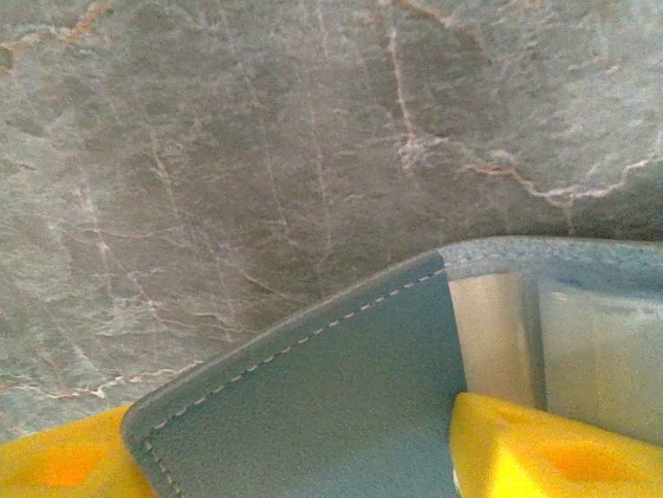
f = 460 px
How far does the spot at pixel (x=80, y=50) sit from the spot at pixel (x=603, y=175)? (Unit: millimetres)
Straight line: 97 millimetres.
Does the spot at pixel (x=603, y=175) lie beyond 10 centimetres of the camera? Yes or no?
No.
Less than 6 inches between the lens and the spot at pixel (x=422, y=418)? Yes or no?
Yes.
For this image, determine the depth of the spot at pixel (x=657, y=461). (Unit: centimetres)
Depth: 6.6 centimetres.
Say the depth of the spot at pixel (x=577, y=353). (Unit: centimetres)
Roughly 7.9 centimetres.
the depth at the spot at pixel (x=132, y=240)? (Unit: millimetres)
It's roughly 103 millimetres from the lens.
